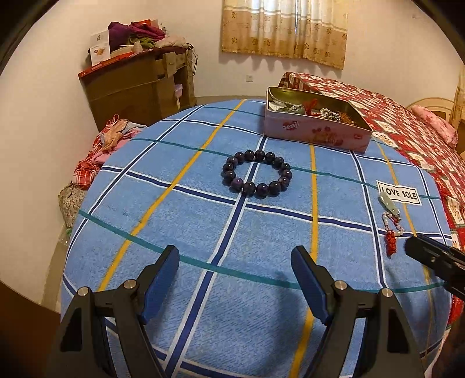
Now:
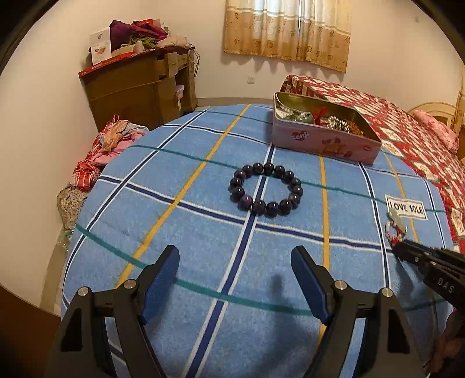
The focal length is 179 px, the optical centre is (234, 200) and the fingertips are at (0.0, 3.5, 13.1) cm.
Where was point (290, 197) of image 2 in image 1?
[279, 180]
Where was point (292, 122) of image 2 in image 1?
[283, 113]
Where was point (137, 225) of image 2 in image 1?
[136, 206]
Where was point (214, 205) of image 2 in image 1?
[208, 188]
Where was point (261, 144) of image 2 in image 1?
[254, 135]
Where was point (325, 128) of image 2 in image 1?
[315, 118]
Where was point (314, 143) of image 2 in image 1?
[305, 132]
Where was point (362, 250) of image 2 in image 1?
[351, 230]
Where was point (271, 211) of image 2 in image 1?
[261, 192]
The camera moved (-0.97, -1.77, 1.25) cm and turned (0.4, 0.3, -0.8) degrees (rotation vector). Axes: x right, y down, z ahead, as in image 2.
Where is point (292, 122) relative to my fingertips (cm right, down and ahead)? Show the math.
In image 1: (283, 113)
Lens distortion: too large to triangulate
Depth by eye ≈ 23.2 cm
Right of the camera ≈ 8.3 cm
Down from the camera ≈ -11.3 cm
Offset = (right, down, depth) - fingertips = (8.3, -11.3, 23.2) - (0.0, 3.5, 13.1) = (8.3, -14.8, 10.1) cm
If I closed now, would that point be between the fingertips? no
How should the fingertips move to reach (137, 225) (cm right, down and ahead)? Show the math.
In image 1: (136, 206)
Lens distortion: too large to triangulate
Depth by eye ≈ 15.5 cm
Right of the camera ≈ -9.4 cm
Down from the camera ≈ 2.4 cm
Offset = (right, down, depth) - fingertips = (-9.4, 2.4, 15.5) - (0.0, 3.5, 13.1) = (-9.4, -1.1, 2.4) cm
If I closed now, would that point be between the fingertips? no
